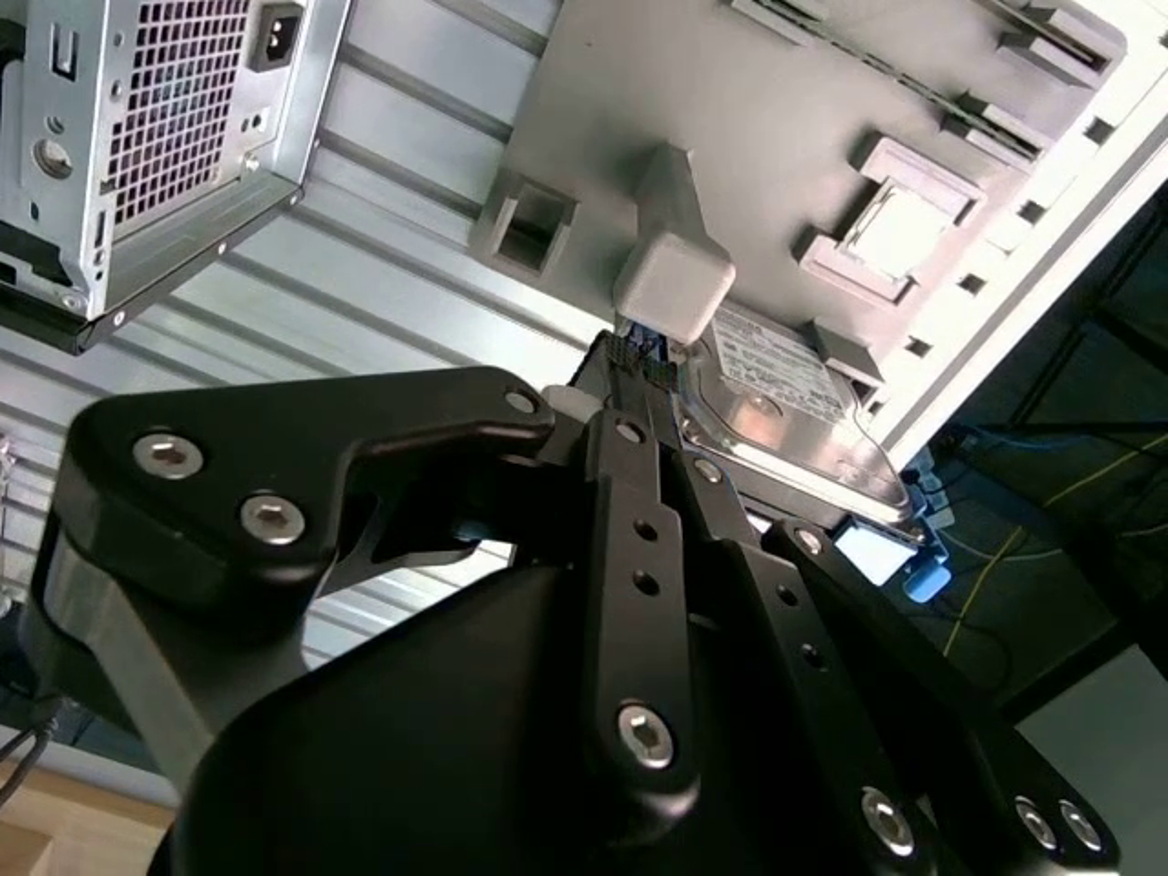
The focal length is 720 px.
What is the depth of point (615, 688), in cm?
6.7
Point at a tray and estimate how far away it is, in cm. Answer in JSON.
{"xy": [730, 110], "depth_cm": 31.2}
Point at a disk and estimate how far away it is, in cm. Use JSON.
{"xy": [785, 391], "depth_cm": 28.6}
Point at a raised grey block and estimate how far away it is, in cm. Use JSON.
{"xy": [674, 274], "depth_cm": 21.1}
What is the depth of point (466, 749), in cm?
6.3
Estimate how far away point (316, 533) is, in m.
0.07
